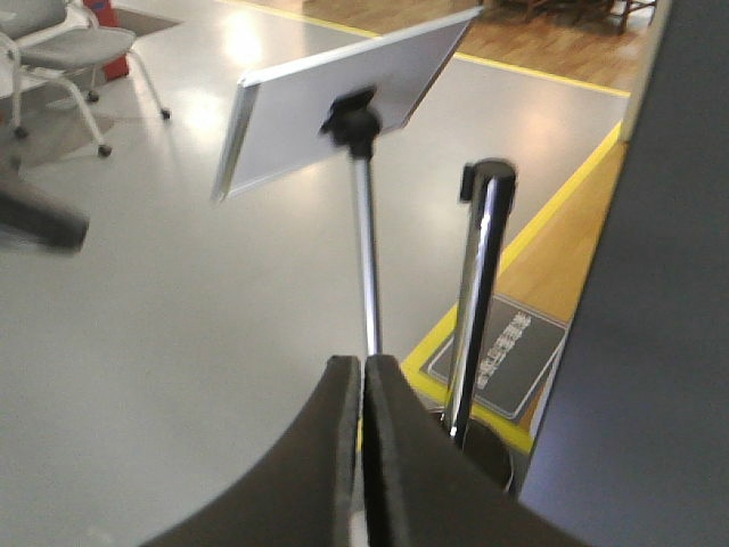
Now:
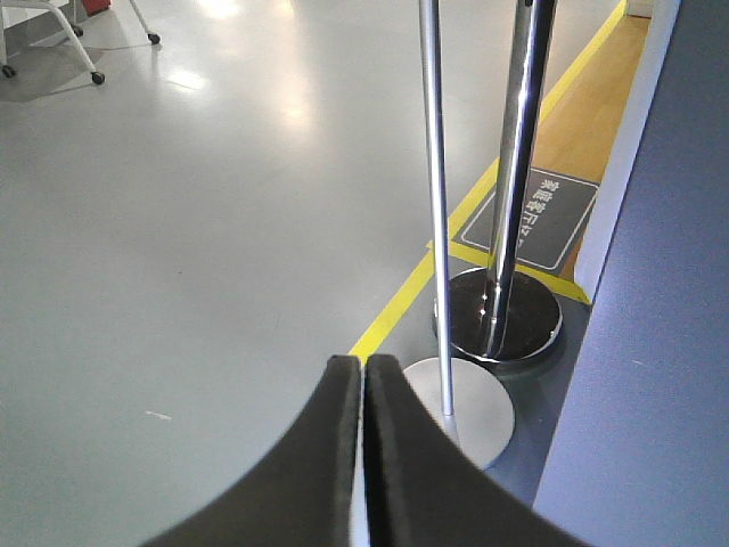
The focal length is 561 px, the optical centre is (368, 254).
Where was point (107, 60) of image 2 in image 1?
[117, 131]
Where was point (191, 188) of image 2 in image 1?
[175, 284]
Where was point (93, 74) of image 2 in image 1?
[100, 147]
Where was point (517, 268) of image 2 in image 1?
[474, 413]
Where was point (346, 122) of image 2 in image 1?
[335, 228]
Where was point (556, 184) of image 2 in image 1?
[527, 321]
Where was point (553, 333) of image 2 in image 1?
hidden
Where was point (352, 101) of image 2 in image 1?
[343, 206]
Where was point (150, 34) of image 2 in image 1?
[162, 109]
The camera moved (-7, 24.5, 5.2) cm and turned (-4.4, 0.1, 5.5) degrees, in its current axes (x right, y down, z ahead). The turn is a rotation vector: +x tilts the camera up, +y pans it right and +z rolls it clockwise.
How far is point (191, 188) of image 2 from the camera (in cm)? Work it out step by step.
Match in image 1: (175, 284)
Lens distortion: small
Corrected for the turn = (175, 284) rotated by (4.4, -0.1, -5.5) degrees = (176, 259)
Disparity in y = 259 - 188 = 71 px
Pixels from centre = 259 - 254 = 5 px
Depth = (focal length · move down - pixels from centre · move ahead) / disparity = (561 · 24.5 - 5 · 5.2) / 71 = (13744.5 - 26) / 71 = 13718.5 / 71 = 193.2 cm
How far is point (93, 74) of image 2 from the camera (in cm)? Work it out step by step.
Match in image 1: (100, 147)
Lens distortion: small
Corrected for the turn = (100, 147) rotated by (4.4, -0.1, -5.5) degrees = (83, 128)
Disparity in y = 128 - 74 = 54 px
Pixels from centre = 128 - 254 = -126 px
Depth = (focal length · move down - pixels from centre · move ahead) / disparity = (561 · 24.5 - (-126) · 5.2) / 54 = (13744.5 - (-655.2)) / 54 = 14399.7 / 54 = 266.7 cm
